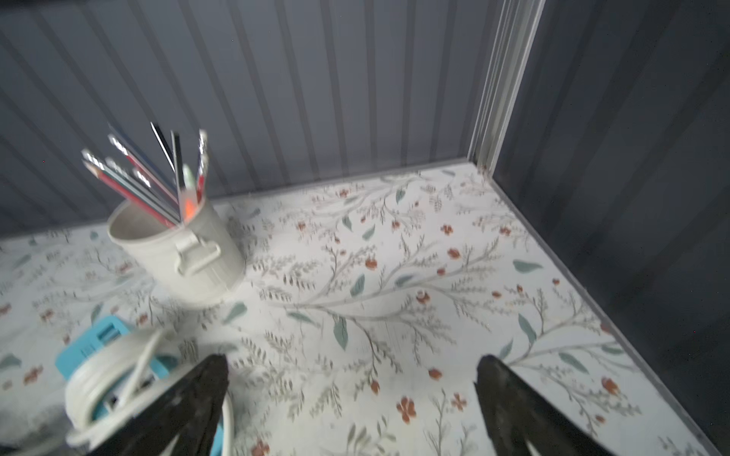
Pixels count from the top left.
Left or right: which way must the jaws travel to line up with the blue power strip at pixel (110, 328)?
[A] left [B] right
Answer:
[A] left
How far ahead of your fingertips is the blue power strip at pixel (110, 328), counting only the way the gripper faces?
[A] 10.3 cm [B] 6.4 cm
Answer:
[A] 10.3 cm
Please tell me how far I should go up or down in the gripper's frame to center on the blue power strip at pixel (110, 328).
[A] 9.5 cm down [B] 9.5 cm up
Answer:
[A] 9.5 cm down
